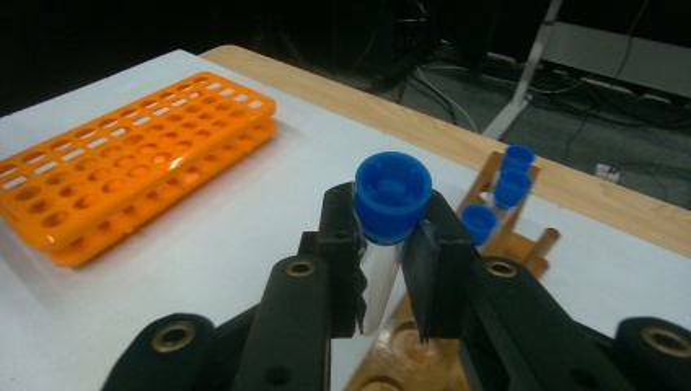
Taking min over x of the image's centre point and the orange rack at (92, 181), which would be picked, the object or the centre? the object
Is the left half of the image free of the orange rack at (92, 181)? no
